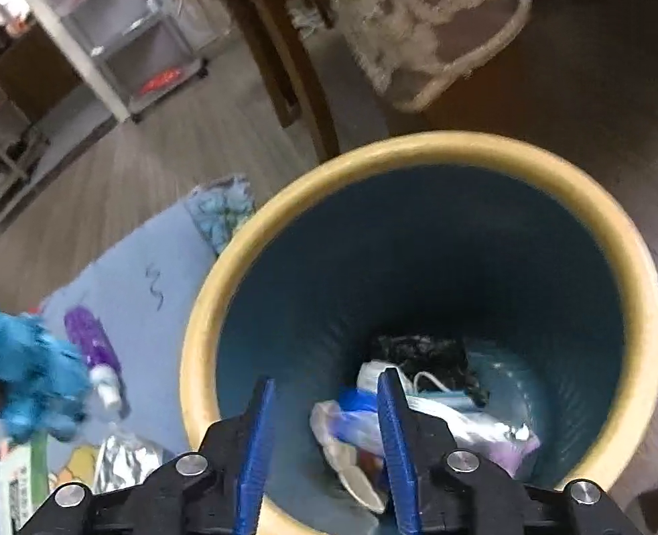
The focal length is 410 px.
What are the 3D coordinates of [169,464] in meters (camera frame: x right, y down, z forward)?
(-0.034, 0.041, 0.075)

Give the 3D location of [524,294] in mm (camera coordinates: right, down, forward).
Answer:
(153, 20, 296)

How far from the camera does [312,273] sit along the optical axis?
0.311 metres

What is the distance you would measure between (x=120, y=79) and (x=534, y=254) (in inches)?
65.57

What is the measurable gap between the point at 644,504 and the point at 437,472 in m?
0.389

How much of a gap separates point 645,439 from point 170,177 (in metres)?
1.076

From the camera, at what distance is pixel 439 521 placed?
6.3 cm

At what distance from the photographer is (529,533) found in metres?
0.059

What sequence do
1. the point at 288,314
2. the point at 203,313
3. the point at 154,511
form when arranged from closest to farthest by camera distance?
the point at 154,511 → the point at 203,313 → the point at 288,314

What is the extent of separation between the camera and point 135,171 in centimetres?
112.0

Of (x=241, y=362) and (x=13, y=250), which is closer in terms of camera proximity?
(x=241, y=362)

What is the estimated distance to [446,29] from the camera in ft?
0.666

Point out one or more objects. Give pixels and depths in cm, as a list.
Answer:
- round bin (624, 271): 16.3 cm

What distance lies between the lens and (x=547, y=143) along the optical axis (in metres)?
0.574

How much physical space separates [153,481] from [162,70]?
1715 millimetres

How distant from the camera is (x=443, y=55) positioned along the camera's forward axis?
0.219 meters

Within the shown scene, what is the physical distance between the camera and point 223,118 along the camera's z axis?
106.6 centimetres

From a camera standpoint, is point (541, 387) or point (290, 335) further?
point (541, 387)
